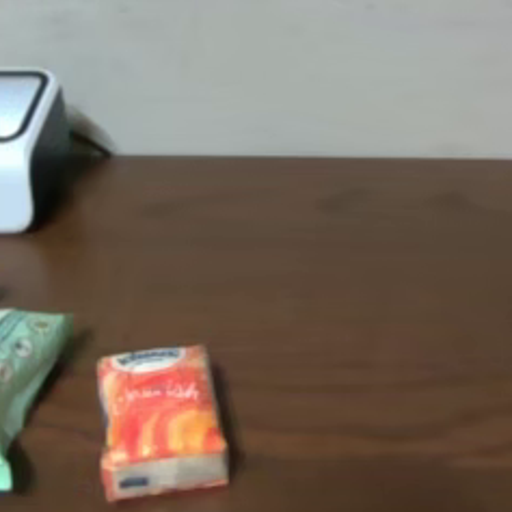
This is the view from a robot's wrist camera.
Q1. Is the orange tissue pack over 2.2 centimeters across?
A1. Yes

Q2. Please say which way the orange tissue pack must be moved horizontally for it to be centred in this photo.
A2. right

